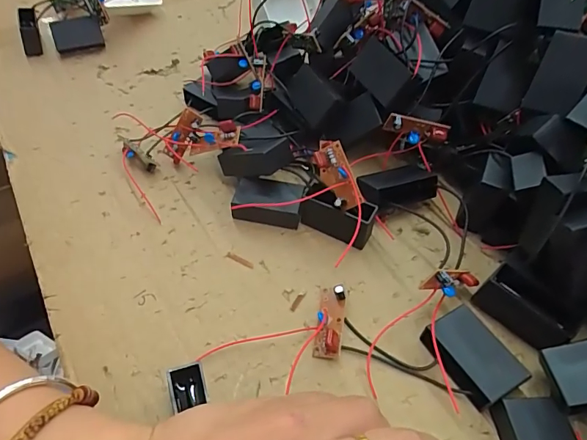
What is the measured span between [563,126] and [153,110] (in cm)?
31.3

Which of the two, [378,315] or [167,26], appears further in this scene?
[167,26]

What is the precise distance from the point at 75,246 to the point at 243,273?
0.121m

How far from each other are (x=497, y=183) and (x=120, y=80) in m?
0.347

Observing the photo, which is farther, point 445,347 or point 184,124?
point 184,124

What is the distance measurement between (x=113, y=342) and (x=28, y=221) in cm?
12.3

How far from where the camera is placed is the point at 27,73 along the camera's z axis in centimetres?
42.6

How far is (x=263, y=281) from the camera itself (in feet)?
0.918

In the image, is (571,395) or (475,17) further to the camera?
(475,17)

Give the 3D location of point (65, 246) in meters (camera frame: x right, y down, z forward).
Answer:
(-0.159, 0.019, 0.290)

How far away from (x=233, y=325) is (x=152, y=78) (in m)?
0.282

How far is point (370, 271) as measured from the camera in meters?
0.287

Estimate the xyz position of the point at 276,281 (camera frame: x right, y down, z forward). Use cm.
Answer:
(-1.1, 4.0, 28.0)

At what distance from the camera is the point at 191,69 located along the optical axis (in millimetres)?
440

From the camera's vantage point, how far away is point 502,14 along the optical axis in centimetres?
30.2

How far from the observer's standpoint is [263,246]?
0.298 meters

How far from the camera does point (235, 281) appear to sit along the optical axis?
0.915ft

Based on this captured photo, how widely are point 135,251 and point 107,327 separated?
5.5 cm

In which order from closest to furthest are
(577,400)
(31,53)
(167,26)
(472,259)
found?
(577,400) < (472,259) < (31,53) < (167,26)

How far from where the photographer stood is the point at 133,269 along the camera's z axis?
28.0 centimetres

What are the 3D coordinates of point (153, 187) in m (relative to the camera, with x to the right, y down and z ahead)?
(-0.109, -0.025, 0.328)

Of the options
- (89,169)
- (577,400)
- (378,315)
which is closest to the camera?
(577,400)

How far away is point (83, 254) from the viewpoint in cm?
28.6
